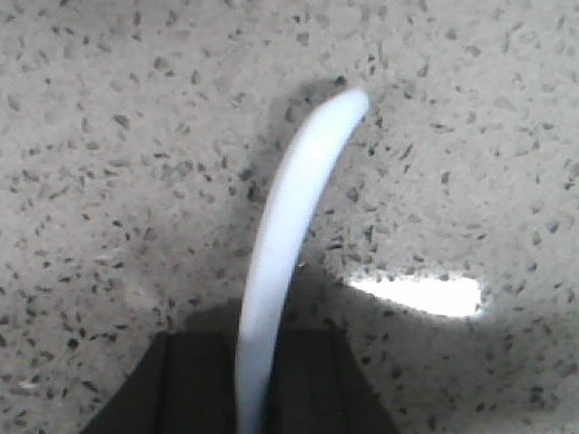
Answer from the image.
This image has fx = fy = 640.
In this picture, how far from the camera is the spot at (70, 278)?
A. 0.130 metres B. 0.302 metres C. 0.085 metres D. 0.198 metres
A. 0.130 metres
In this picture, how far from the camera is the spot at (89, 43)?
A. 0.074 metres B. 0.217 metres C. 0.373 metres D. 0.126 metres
D. 0.126 metres
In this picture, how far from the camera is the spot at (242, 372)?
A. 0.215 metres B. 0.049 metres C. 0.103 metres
C. 0.103 metres
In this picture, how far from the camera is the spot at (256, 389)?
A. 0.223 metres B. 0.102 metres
B. 0.102 metres
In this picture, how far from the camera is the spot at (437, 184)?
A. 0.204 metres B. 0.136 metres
B. 0.136 metres
